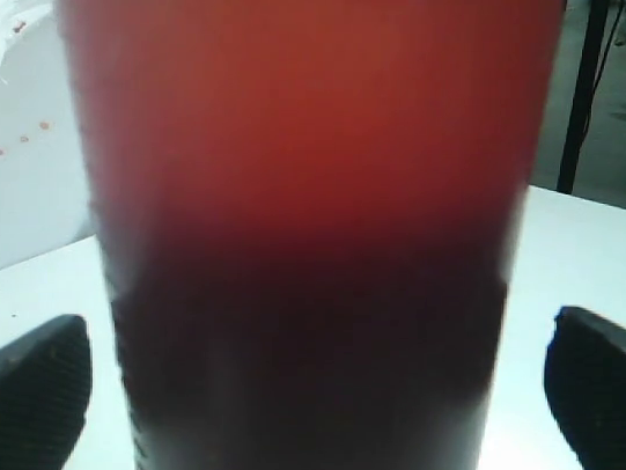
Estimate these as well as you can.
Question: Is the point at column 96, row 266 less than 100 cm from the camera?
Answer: yes

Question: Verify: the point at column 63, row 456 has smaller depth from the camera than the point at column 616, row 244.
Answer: yes

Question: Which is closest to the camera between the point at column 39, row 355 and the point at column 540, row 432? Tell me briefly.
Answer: It looks like the point at column 39, row 355 is nearer.

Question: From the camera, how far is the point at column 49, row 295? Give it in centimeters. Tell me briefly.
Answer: It's roughly 49.7 cm from the lens.

